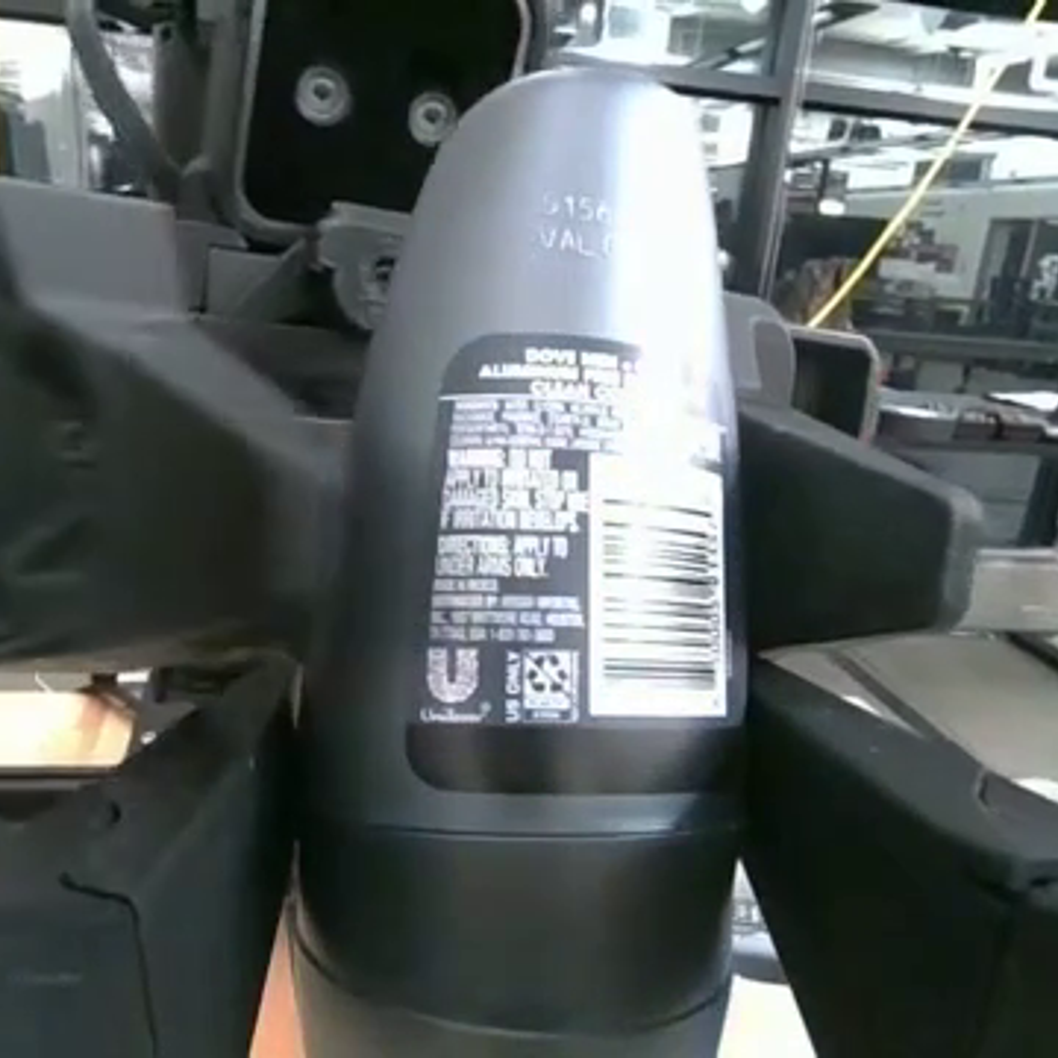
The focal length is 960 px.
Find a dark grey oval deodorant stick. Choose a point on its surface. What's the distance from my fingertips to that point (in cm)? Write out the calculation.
Where the fingertips would meet: pixel (526, 693), depth ≈ 10.9 cm
Dark grey oval deodorant stick: pixel (524, 674), depth ≈ 8.1 cm
Forward = object depth - fingertip depth = 8.1 - 10.9 = -2.8 cm
Right of the fingertips ≈ -0.3 cm
Down from the fingertips ≈ -0.6 cm
Straight-line distance = sqrt(forward^2 + right^2 + down^2) = sqrt((-2.8)^2 + (-0.3)^2 + (-0.6)^2) = 2.9 cm
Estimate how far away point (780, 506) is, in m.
0.101
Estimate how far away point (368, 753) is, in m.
0.084
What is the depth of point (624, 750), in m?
0.081
